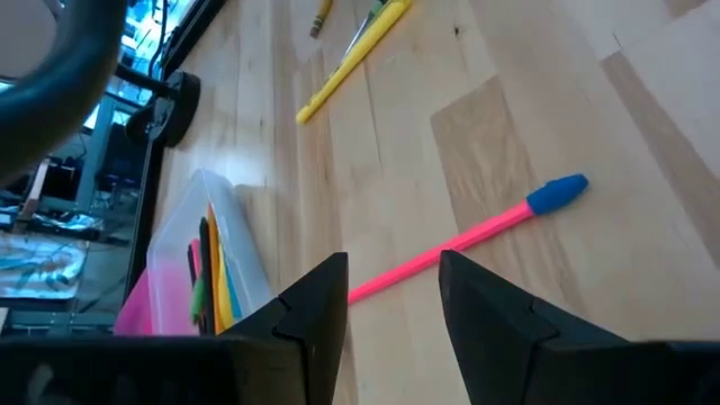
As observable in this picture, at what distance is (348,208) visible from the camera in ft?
0.861

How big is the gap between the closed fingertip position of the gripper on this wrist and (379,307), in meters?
0.118

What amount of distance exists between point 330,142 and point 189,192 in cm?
18.9

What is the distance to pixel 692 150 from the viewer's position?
0.450 ft

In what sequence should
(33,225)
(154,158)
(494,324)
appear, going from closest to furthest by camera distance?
(494,324) < (154,158) < (33,225)

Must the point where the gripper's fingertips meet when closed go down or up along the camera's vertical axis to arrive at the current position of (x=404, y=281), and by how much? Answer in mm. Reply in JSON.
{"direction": "down", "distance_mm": 25}

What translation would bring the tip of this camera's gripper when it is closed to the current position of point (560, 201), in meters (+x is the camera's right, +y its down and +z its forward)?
(0.078, -0.021, 0.052)

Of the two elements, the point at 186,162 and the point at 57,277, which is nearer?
the point at 186,162

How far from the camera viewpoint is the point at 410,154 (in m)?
0.234

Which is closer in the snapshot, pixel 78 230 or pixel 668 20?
pixel 668 20

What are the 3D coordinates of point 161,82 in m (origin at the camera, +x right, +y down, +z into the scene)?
(-0.330, -0.203, 0.593)

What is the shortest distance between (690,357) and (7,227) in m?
3.652

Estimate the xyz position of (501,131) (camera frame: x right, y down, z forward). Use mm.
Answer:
(74, -40, 194)

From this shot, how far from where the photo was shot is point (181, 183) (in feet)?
1.710

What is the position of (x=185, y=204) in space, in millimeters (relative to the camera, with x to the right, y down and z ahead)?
(-195, -3, 397)

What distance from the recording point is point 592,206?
0.156 meters

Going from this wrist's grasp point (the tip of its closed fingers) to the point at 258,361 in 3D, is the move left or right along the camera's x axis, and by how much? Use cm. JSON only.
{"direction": "left", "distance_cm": 2.2}

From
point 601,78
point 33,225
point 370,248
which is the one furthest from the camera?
point 33,225

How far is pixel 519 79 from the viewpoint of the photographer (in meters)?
0.195

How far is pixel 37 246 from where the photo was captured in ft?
8.909

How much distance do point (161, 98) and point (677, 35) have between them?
67.5 cm

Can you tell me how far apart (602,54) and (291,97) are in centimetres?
26.9

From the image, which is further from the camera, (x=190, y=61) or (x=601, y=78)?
(x=190, y=61)

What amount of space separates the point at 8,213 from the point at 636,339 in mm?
3604

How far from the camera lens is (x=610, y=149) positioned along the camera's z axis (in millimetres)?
156

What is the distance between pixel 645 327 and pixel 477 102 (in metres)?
0.135

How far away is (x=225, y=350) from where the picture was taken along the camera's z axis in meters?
0.035
